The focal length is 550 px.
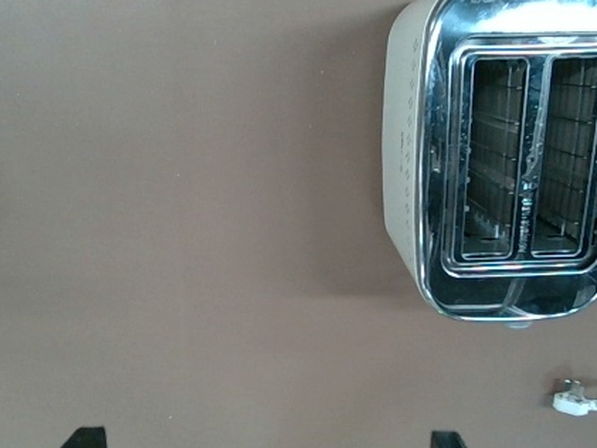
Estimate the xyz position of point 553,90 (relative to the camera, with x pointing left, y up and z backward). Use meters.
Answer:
(-0.199, 0.104, -0.425)

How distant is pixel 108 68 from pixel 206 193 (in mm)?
150

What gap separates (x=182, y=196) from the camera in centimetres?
56.6

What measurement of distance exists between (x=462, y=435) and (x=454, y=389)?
0.07 m

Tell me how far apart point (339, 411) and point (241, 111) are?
1.188 feet

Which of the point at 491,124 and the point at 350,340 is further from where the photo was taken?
the point at 350,340

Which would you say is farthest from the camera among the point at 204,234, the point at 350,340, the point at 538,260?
the point at 350,340

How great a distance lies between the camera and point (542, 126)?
38.9 cm

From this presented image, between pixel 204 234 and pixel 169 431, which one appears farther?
pixel 169 431

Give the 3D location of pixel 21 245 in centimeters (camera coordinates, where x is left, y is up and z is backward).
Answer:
(29.0, -2.3, -57.8)

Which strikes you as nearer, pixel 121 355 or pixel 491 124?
pixel 491 124

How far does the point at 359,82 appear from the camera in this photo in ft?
1.76

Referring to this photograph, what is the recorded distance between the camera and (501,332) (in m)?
0.61

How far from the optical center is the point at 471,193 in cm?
48.0

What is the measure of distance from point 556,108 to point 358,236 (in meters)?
0.23

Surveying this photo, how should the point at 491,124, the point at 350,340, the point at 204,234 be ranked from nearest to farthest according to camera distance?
the point at 491,124 < the point at 204,234 < the point at 350,340

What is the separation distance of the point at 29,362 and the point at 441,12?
559 mm

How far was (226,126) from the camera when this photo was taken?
1.794 ft

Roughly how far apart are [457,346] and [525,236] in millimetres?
254

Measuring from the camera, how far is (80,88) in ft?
1.75

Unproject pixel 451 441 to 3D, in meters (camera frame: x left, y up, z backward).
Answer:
(-0.038, -0.054, -0.134)

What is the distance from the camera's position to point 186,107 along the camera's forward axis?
0.54 meters

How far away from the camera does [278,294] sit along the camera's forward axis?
59.7 centimetres
